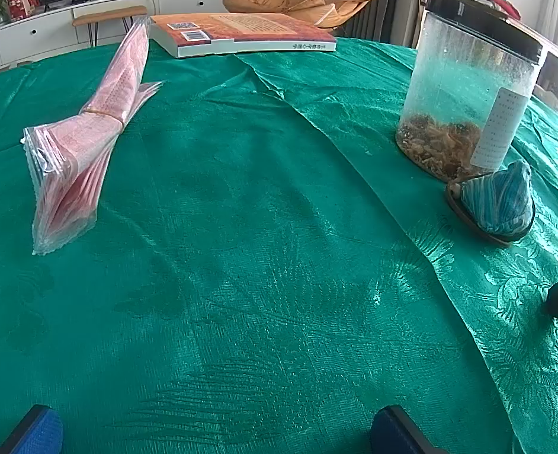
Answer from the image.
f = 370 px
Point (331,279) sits 5.9 inches from the camera.
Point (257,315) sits 5.1 inches from the camera.
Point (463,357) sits 5.1 inches from the camera.
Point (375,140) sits 9.8 inches from the camera.
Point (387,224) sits 7.1 inches from the camera.
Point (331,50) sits 16.9 inches from the camera.
